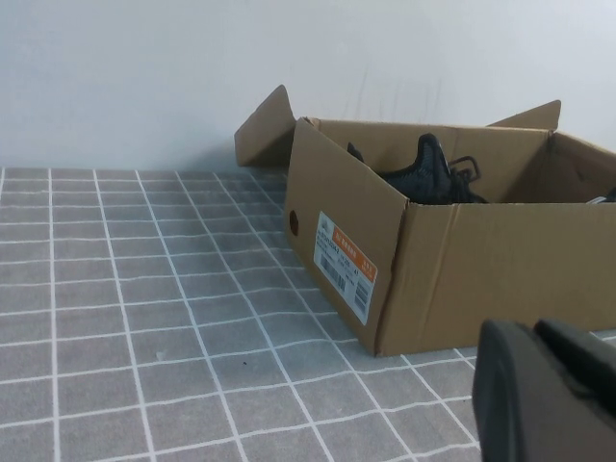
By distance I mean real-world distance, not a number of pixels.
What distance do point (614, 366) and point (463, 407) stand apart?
0.326 m

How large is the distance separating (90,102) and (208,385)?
425 mm

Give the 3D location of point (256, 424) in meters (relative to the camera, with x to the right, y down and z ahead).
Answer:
(-0.029, 0.110, 0.356)

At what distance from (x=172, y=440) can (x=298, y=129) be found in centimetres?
31.5

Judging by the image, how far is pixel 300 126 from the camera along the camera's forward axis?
0.546 metres

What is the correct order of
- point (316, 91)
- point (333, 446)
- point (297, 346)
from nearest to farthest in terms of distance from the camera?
point (333, 446), point (297, 346), point (316, 91)

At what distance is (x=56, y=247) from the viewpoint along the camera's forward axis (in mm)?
525

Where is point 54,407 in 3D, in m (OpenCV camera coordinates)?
(-0.148, 0.097, 0.349)

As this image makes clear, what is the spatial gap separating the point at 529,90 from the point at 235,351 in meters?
0.674

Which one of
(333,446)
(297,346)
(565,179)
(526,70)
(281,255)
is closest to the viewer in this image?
(333,446)

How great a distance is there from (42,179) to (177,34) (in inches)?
8.83

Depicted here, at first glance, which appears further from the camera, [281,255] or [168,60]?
[168,60]

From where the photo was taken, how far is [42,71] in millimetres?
638

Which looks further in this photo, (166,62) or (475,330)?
(166,62)

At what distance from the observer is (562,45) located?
860 millimetres

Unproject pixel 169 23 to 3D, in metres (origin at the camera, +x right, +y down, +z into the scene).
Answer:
(-0.151, -0.247, 0.659)

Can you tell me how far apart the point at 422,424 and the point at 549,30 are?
0.683m

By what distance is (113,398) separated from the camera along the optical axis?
1.184 ft

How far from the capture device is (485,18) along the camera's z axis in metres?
0.795

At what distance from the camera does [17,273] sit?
0.478 m

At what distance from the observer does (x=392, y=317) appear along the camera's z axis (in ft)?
1.404

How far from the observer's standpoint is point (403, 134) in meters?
0.605

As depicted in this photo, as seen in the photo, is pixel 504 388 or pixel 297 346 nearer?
pixel 504 388
